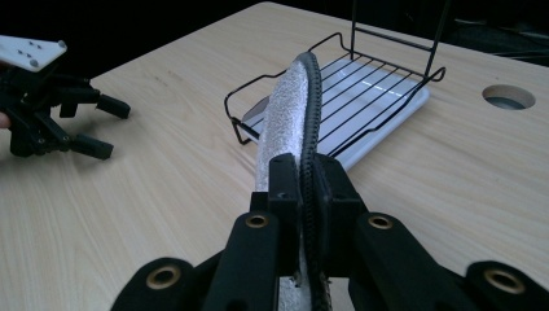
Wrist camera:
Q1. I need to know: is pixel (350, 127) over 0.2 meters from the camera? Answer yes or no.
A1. yes

